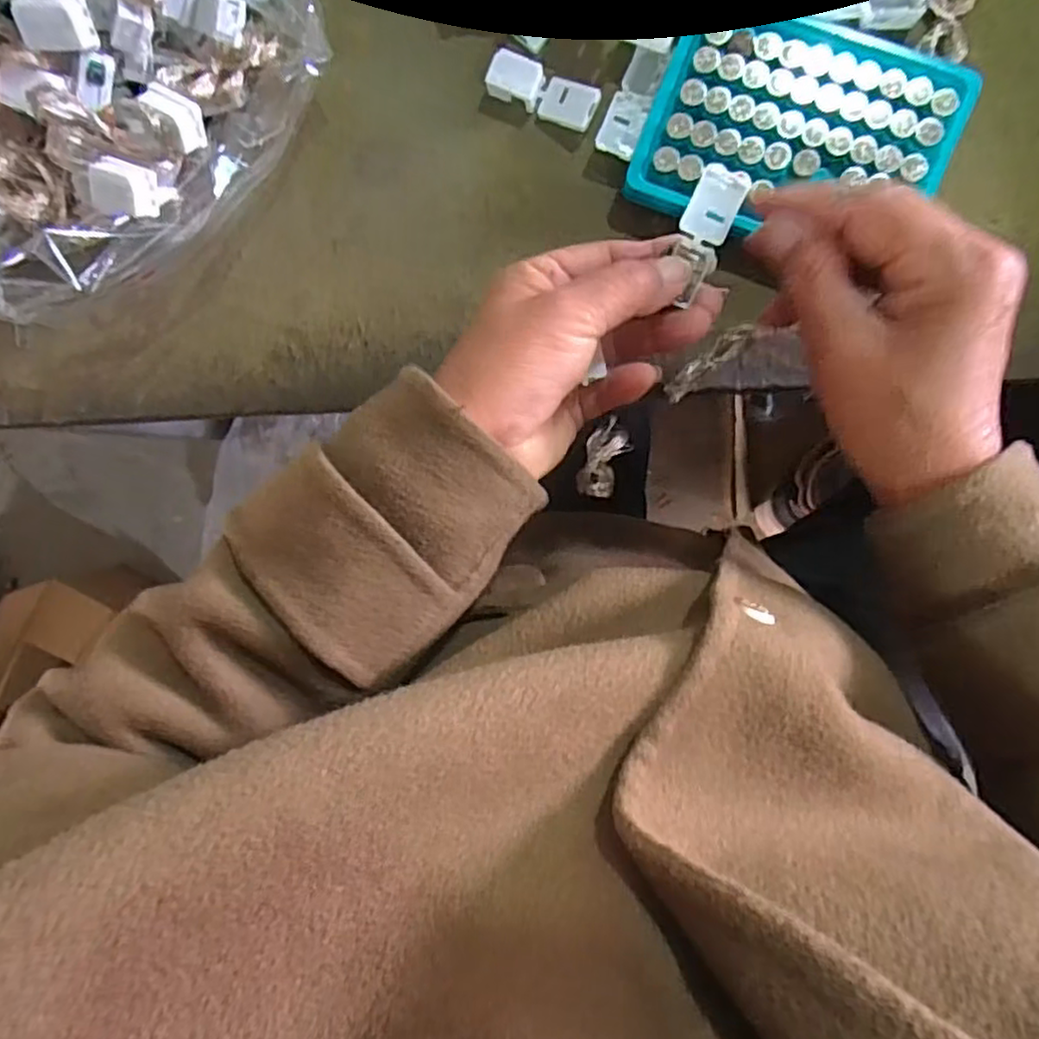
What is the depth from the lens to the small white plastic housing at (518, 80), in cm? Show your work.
Edges: (487, 67), (541, 90)
Actual size parallel to the image plane ~ 2.8 cm
Size in pixels = sqrt((541 - 487)**2 + (90 - 67)**2) = 59 px
Focal length ~ 670 px
Distance = focal length * actual size / size in pixels = 670 * 2.8 / 59 = 31.8 cm
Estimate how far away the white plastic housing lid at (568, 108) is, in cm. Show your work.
Edges: (541, 95), (594, 113)
Actual size parallel to the image plane ~ 2.7 cm
Size in pixels = sqrt((594 - 541)**2 + (113 - 95)**2) = 56 px
Distance = focal length * actual size / size in pixels = 670 * 2.7 / 56 = 32.3 cm
